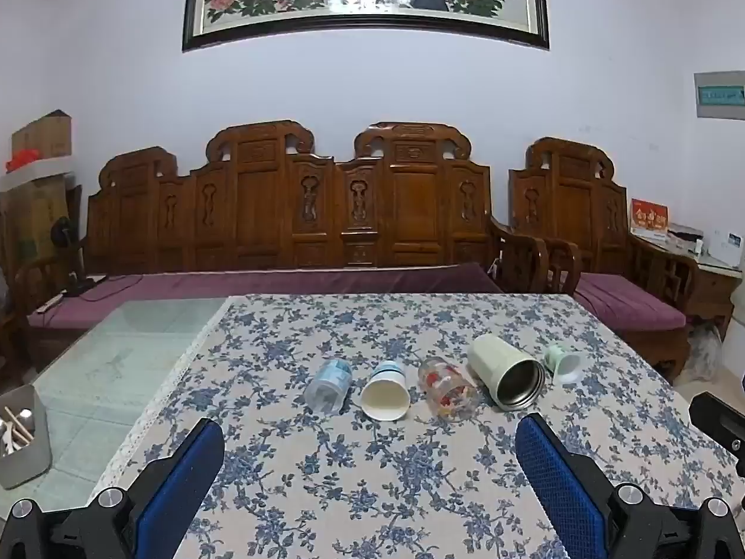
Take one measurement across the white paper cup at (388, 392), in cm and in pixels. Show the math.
True size ≈ 6.9 cm
Opposite edges: (368, 380), (409, 404)
Apparent size = √((409 − 368)² + (404 − 380)²) = 48 px
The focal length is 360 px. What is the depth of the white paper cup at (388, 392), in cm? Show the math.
Depth = focal length × true size ÷ apparent size = 360 × 6.9 ÷ 48 = 51.8 cm
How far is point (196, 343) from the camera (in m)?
0.719
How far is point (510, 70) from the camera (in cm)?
135.5
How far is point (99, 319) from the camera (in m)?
1.073
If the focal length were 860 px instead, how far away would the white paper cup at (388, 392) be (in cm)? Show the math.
Depth = focal length × true size ÷ apparent size = 860 × 6.9 ÷ 48 = 123.6 cm
